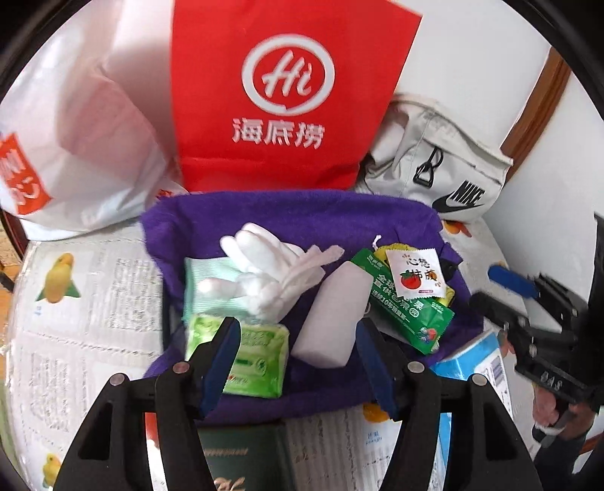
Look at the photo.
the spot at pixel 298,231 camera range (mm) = 259
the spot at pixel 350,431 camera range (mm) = 163
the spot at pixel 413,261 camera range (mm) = 229
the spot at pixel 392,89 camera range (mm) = 180
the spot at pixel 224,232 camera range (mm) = 232
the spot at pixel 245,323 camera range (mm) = 161
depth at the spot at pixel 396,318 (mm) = 205
